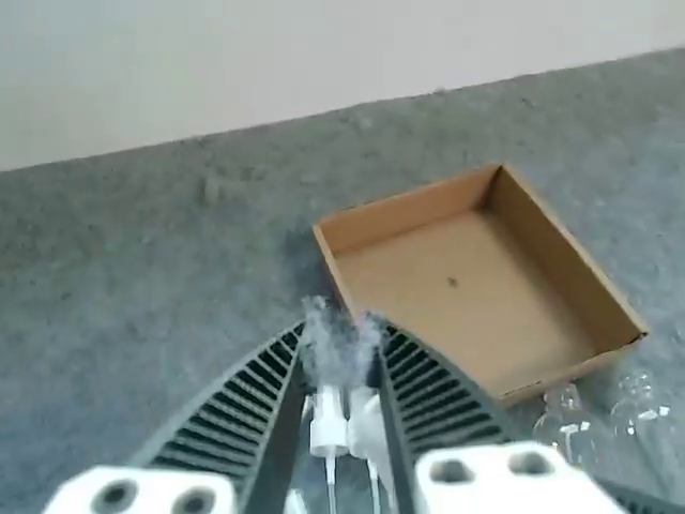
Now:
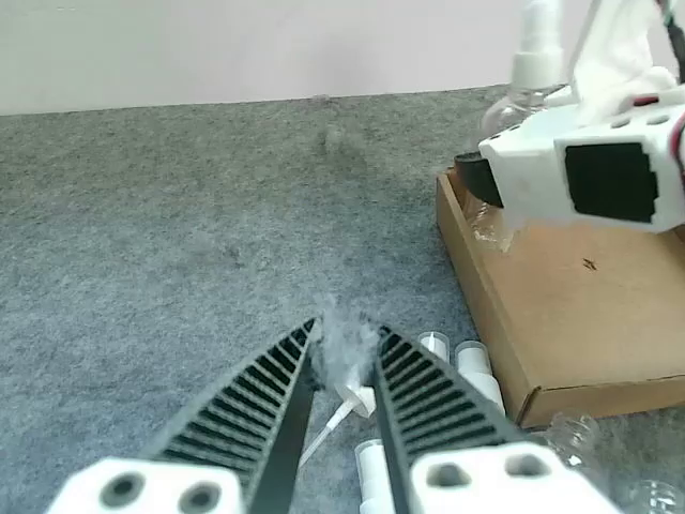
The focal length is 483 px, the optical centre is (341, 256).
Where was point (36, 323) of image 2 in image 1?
out of view
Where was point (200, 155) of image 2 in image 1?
[81, 221]
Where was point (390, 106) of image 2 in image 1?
[264, 140]
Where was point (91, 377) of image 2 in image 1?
[17, 484]
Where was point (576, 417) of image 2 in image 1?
hidden
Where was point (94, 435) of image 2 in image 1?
out of view
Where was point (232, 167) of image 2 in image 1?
[116, 231]
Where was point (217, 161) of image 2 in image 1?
[99, 226]
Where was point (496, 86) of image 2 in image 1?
[359, 106]
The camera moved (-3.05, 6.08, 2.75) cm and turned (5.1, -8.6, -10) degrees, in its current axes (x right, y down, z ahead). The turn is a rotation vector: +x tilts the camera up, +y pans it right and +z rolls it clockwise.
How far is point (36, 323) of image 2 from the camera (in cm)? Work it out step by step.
Match in image 1: out of view, so can't triangulate
Estimated depth ≈ 29.5 cm
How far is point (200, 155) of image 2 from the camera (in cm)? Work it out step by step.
Match in image 1: (81, 221)
Lens distortion: small
Corrected for the turn = (81, 221) rotated by (-5.1, 8.6, 10) degrees = (175, 229)
Disparity in y = 229 - 155 = 74 px
Pixels from centre = 229 - 256 = -27 px
Depth = (focal length * move down - pixels from centre * move ahead) / disparity = (483 * 6.08 - (-27) * 2.75) / 74 = (2936.64 - (-74.25)) / 74 = 3010.89 / 74 = 40.7 cm
